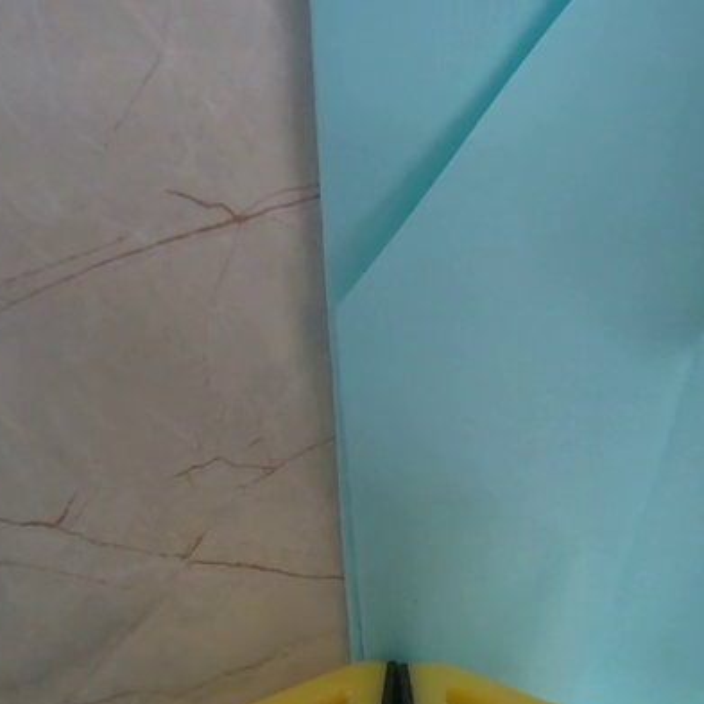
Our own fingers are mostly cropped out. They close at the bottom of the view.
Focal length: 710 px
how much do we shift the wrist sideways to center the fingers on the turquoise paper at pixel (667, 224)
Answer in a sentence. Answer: Compared with the fingertips, the turquoise paper at pixel (667, 224) sits off to the side by 3.6 cm to the right.
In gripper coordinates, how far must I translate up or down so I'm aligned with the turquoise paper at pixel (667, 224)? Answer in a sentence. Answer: The TCP, moving up or down in gripper coordinates to center on the turquoise paper at pixel (667, 224), needs to go 5.6 cm up.
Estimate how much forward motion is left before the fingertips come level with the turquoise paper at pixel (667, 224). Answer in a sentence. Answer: Projected onto the approach axis, the distance from the fingertips to the turquoise paper at pixel (667, 224) comes to 2.9 cm.
